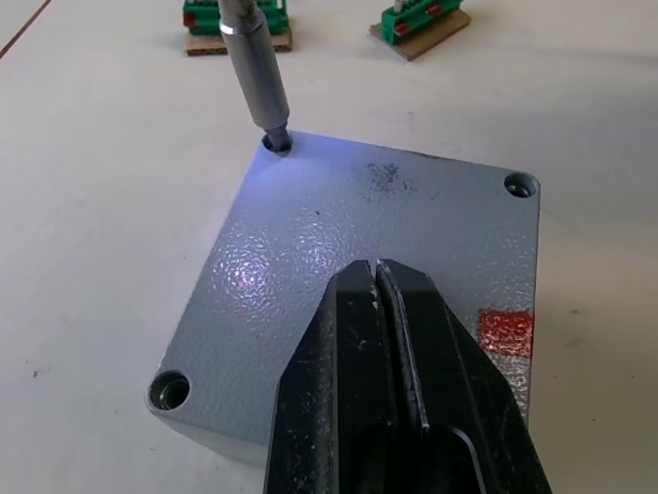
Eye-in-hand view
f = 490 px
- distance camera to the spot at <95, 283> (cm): 16
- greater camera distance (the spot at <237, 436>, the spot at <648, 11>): spot at <648, 11>
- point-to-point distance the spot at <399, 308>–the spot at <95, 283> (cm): 12
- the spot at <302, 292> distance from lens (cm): 10
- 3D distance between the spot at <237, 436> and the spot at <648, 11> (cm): 27
